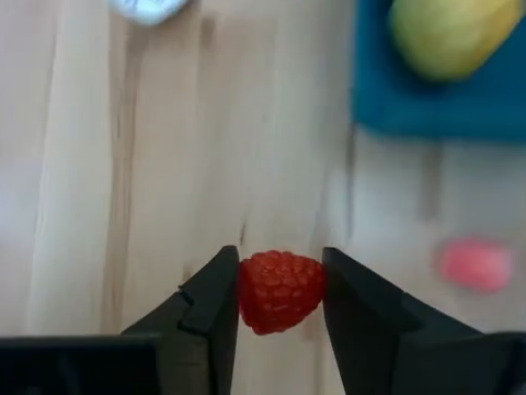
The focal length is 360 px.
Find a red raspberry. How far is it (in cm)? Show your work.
Position in the image: (278, 290)
Endpoints: (281, 251), (281, 331)
Size in pixels = 331 − 251 = 80 px
Actual size ≈ 2.4 cm
Depth = focal length × actual size / size in pixels = 360 × 2.4 / 80 = 10.8 cm
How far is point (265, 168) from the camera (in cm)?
20.1
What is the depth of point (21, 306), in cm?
21.0
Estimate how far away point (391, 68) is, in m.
0.179
